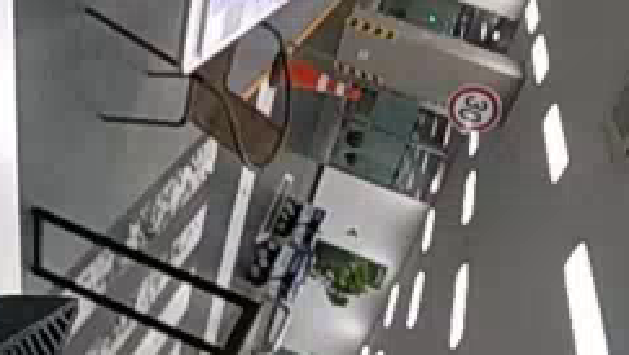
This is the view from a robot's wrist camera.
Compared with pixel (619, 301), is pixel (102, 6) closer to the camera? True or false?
true
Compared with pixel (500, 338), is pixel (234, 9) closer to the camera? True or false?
true
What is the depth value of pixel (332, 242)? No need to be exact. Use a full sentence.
The scene depth at pixel (332, 242) is 10.7 m.
